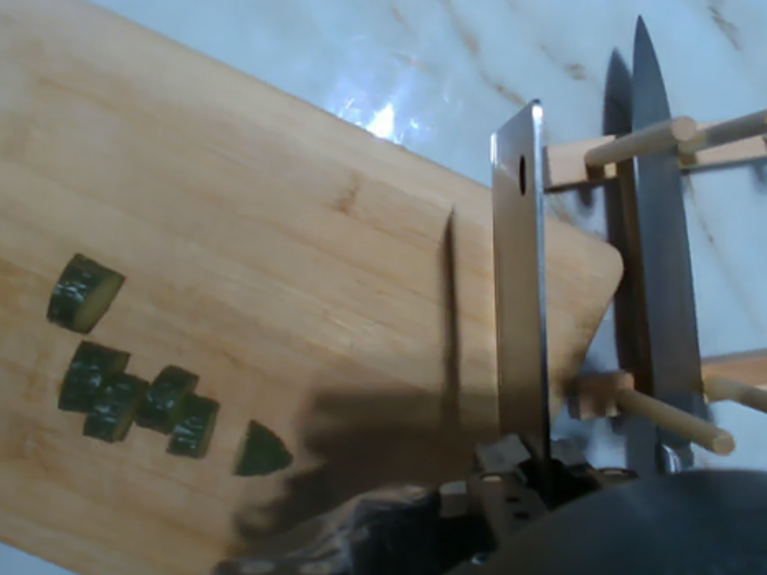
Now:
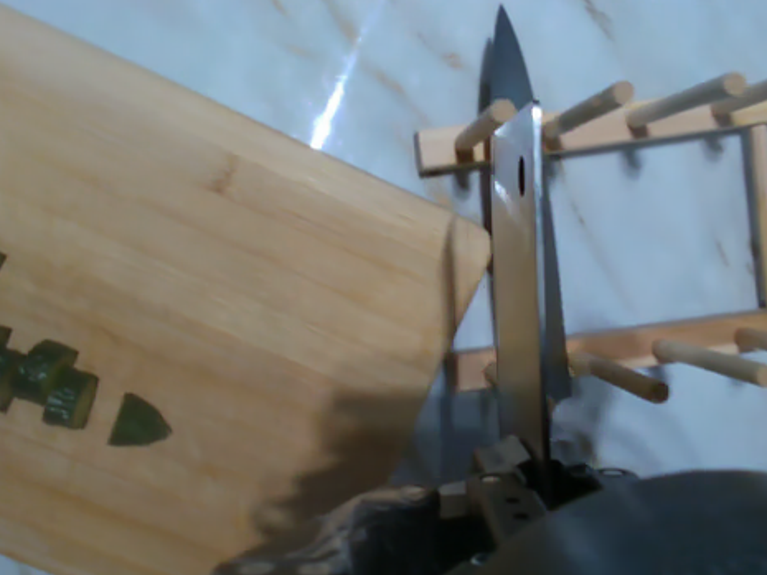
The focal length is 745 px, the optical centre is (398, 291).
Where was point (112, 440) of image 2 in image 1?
[238, 470]
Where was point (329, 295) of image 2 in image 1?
[454, 317]
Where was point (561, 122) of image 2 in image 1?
[710, 137]
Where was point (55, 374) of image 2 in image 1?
[181, 402]
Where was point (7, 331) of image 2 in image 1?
[126, 356]
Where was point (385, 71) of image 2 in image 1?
[507, 85]
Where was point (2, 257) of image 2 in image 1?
[121, 279]
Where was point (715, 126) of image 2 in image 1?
out of view
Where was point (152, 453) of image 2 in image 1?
[274, 483]
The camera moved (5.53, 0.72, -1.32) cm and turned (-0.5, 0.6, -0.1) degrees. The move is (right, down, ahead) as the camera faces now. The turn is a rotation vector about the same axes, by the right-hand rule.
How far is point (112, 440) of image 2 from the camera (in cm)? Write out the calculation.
In image 1: (238, 470)
Lens distortion: small
Without the rotation = (238, 470) rotated by (0.5, -0.6, 0.1) degrees = (230, 463)
Shift in x = 230 - 112 = 118 px
Pixels from centre = 230 - 398 = -168 px
Depth = (focal length * move right - pixels from centre * move ahead) / shift = (745 * 5.53 - (-168) * (-1.32)) / 118 = (4119.85 - 221.76) / 118 = 3898.09 / 118 = 33.0 cm
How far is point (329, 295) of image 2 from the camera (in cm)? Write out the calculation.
In image 1: (454, 317)
Lens distortion: small
Without the rotation = (454, 317) rotated by (0.5, -0.6, 0.1) degrees = (446, 311)
Shift in x = 446 - 329 = 117 px
Pixels from centre = 446 - 398 = 48 px
Depth = (focal length * move right - pixels from centre * move ahead) / shift = (745 * 5.53 - 48 * (-1.32)) / 117 = (4119.85 - (-63.36)) / 117 = 4183.21 / 117 = 35.8 cm
